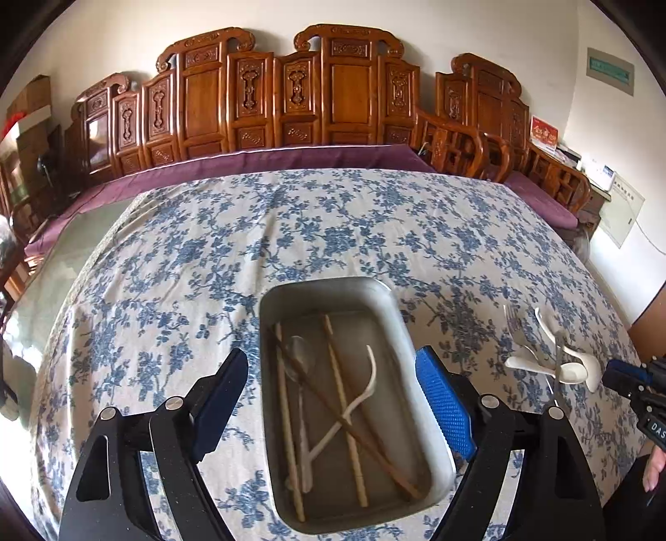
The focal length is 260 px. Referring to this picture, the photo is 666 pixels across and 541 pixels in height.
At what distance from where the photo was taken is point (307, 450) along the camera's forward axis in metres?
0.178

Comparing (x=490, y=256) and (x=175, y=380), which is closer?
(x=175, y=380)

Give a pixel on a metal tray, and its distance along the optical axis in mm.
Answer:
(266, 308), 230 mm

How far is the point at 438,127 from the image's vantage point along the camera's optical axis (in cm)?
84.4

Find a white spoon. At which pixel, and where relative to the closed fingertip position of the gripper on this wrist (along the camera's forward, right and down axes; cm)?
(366,390), offset (9.0, 3.2, 6.5)

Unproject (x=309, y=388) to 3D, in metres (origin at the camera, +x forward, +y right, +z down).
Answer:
(0.221, -0.021, 0.097)

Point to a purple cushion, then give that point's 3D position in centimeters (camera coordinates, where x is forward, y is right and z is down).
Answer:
[250, 162], at (89.7, -32.5, -48.0)

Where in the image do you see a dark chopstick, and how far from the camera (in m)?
(364, 443), 0.187 m

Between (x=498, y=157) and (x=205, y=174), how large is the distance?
112.7 centimetres

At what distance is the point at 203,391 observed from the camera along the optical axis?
0.249 ft

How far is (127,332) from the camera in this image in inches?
9.54

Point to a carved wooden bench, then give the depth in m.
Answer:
[274,104], 0.940 m

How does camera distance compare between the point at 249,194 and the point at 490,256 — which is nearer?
the point at 490,256

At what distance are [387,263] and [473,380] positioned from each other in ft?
0.623

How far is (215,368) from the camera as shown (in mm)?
228

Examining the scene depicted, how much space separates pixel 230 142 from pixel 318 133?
1.377ft

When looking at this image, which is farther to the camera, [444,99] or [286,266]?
[444,99]

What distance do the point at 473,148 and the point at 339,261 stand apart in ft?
2.479

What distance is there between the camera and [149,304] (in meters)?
0.272

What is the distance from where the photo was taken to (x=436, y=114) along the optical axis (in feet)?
3.408

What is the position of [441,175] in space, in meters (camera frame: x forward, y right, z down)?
(0.598, 0.290, -0.287)

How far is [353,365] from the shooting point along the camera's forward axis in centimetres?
23.9

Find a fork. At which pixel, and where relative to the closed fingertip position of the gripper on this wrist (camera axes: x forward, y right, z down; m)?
[513,325], offset (0.144, 0.240, 0.021)
